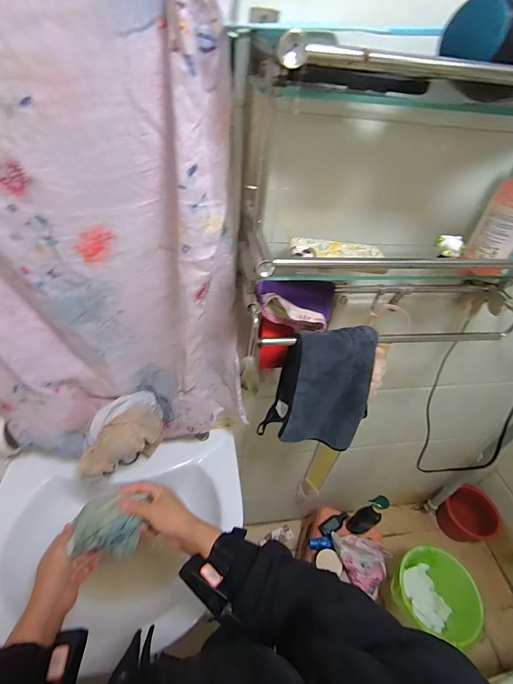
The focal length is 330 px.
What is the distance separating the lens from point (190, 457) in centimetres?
85.8

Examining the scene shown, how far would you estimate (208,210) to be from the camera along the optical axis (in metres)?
0.434

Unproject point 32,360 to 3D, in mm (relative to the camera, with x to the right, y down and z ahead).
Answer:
(-386, 33, 566)

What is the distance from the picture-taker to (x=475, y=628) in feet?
3.259

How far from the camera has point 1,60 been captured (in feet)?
1.071

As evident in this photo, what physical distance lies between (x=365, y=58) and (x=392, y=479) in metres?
1.436

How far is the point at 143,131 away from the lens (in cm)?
39.2

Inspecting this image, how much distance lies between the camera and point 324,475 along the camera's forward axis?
1150 millimetres

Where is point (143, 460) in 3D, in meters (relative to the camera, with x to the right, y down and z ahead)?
(-0.283, 0.295, 0.821)

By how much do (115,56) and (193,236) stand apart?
192mm

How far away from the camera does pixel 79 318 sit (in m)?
0.541

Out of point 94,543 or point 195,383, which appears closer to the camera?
point 94,543

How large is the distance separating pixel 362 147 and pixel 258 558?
603 millimetres

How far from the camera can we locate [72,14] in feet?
1.021

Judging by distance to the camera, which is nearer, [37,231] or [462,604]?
[37,231]

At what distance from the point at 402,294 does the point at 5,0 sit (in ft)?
2.046

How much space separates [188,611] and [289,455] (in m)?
0.545

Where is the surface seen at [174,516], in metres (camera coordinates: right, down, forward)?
(-0.126, 0.270, 0.508)

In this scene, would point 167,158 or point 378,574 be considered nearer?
point 167,158

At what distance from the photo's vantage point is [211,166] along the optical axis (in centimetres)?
41.4

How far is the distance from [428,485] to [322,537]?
0.563 meters

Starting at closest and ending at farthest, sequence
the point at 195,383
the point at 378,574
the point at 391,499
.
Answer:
the point at 195,383 < the point at 378,574 < the point at 391,499

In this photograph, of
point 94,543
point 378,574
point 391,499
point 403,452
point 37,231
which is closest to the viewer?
point 37,231
